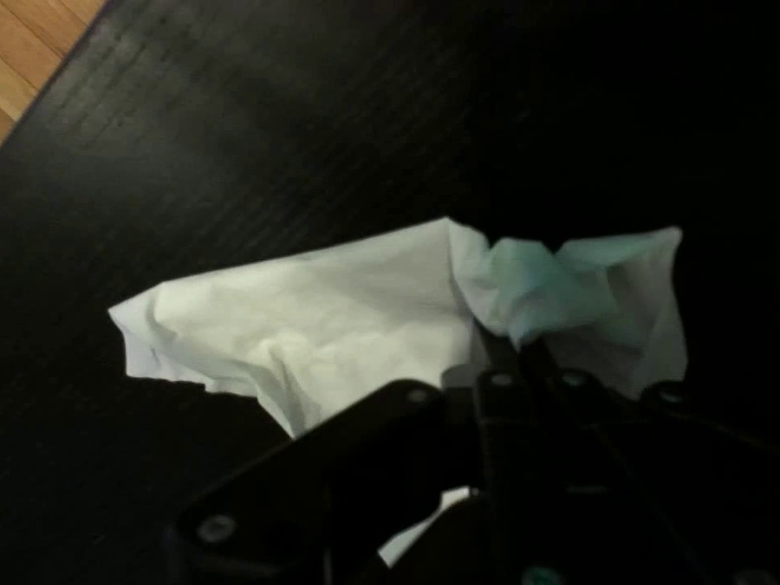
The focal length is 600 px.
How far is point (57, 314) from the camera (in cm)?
19.1
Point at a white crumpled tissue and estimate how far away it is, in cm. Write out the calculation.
Location: (347, 309)
Edge pixels: (126, 356), (672, 292)
Apparent size = √((672 − 126)² + (356 − 292)²) = 550 px
Real size ≈ 16.6 cm
Depth = focal length × real size ÷ apparent size = 600 × 16.6 ÷ 550 = 18.1 cm
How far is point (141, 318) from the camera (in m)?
0.180
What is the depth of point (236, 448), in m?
0.209
